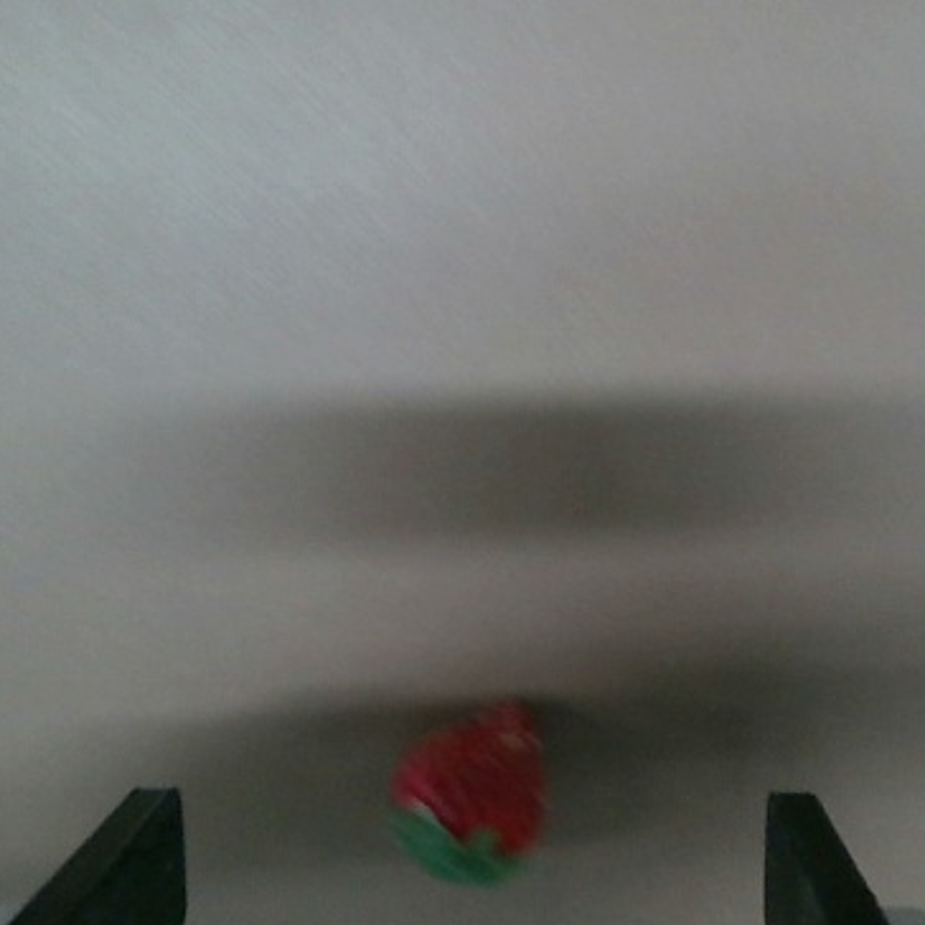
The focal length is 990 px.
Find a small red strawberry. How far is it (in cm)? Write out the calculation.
Pixel: (471, 786)
Edges: (468, 720), (468, 883)
Apparent size = 883 − 720 = 163 px
Actual size ≈ 3.2 cm
Distance from the camera = focal length × actual size ÷ apparent size = 990 × 3.2 ÷ 163 = 19.4 cm
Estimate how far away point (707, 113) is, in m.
0.20
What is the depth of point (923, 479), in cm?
22.3
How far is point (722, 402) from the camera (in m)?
0.21
